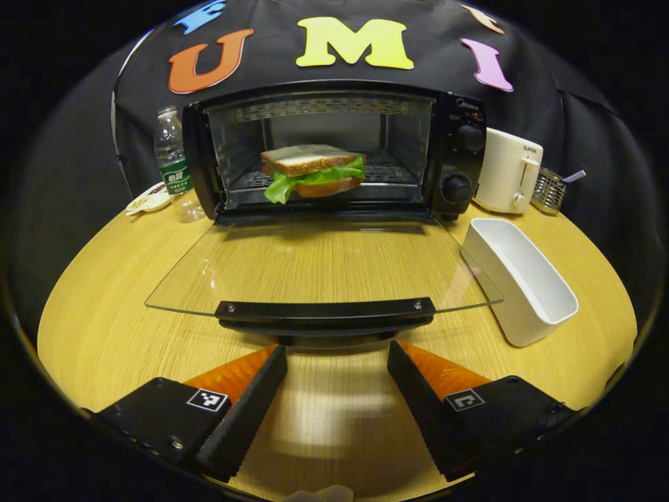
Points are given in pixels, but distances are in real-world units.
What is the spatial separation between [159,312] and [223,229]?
0.15 metres

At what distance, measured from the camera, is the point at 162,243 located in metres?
0.26

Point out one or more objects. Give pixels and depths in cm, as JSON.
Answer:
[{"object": "sandwich", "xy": [312, 171], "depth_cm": 21.2}, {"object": "boxy black electric oven", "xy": [329, 150], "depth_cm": 23.8}]

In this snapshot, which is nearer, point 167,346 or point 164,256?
point 167,346

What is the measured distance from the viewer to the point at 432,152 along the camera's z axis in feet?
0.65

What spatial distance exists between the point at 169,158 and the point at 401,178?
1.073 ft

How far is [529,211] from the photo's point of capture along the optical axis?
0.30 meters

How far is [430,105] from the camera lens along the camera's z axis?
0.17 meters

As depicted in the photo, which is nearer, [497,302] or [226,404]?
[226,404]

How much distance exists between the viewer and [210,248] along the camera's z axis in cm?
24.6

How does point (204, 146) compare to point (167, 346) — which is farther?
point (204, 146)

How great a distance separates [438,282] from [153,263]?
1.123 feet

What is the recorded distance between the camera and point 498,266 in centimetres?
14.5

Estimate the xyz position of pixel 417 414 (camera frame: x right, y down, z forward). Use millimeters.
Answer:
(40, 91, 75)

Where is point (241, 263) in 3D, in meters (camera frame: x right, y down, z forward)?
(-0.099, 0.015, 0.222)

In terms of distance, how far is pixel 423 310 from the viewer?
11.7 cm

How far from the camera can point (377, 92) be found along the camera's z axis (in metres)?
0.16

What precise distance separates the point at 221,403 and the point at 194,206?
32.4 cm
